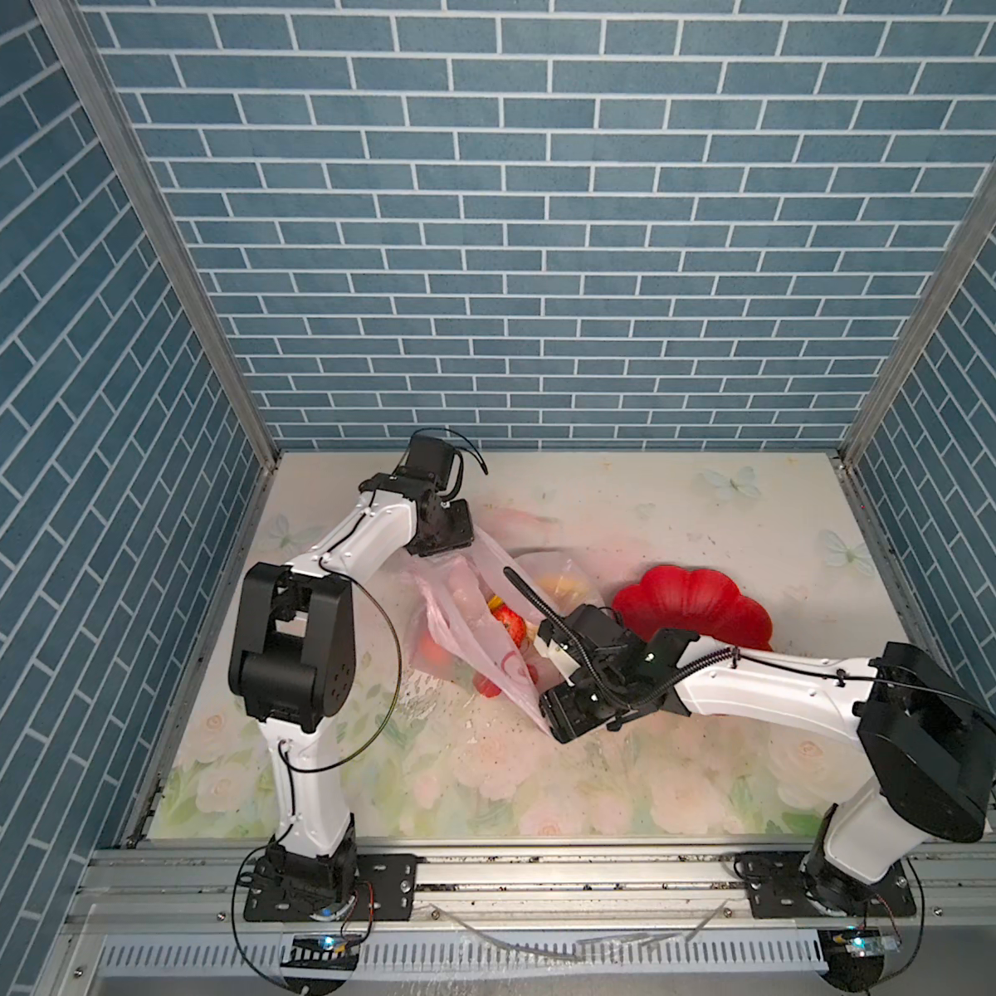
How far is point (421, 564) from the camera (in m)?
0.907
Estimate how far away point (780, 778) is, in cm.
84.2
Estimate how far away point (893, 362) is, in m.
1.094
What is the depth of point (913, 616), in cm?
106.1
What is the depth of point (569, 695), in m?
0.758
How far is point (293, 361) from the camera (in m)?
1.103
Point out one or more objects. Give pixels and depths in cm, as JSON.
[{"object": "aluminium base rail", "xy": [483, 920], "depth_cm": 73.8}]
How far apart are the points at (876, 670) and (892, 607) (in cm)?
62.8
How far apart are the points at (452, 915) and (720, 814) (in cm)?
36.5
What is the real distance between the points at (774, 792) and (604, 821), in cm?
23.8
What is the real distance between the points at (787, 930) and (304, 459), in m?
1.095
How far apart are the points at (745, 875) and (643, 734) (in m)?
0.205
